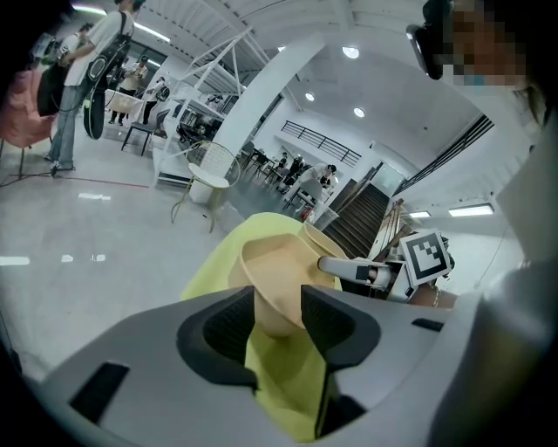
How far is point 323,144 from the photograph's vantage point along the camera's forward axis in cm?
607.8

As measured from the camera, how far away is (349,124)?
5439 mm

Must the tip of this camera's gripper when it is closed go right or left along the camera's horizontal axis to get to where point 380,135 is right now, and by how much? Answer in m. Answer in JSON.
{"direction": "right", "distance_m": 4.811}

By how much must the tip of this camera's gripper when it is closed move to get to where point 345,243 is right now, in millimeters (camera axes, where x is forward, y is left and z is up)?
(2599, -1465, -388)

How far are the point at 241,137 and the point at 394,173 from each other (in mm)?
6862

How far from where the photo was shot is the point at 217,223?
4.541 ft

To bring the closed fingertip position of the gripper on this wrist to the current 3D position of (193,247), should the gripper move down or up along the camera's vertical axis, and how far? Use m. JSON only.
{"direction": "down", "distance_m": 0.143}

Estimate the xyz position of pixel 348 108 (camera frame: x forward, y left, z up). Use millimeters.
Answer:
(4560, -3231, 5337)

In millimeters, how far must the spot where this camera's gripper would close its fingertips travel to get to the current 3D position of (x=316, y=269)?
142

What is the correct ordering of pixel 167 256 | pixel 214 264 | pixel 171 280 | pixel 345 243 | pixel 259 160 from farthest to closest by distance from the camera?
1. pixel 259 160
2. pixel 345 243
3. pixel 167 256
4. pixel 171 280
5. pixel 214 264

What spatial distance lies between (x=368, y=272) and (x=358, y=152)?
741.4 centimetres

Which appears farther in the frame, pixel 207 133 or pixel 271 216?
pixel 207 133

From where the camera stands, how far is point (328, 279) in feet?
0.726

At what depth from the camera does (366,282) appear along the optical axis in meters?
0.154

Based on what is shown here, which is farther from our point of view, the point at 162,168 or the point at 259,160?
the point at 259,160

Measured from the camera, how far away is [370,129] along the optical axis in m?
4.769

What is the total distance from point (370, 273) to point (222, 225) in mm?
1419

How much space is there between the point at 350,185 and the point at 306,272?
264.3 centimetres

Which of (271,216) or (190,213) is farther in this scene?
(190,213)

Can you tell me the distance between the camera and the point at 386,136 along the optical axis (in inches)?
173.94

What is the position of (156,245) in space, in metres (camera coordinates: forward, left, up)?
(0.727, 0.864, -0.160)

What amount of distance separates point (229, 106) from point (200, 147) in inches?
237.38

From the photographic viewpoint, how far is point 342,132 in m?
5.602

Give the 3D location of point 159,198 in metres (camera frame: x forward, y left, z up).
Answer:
(1.066, 1.213, 0.251)

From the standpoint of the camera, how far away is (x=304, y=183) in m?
2.225

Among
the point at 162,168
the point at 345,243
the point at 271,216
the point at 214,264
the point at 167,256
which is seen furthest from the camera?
the point at 345,243

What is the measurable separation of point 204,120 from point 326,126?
598.0cm
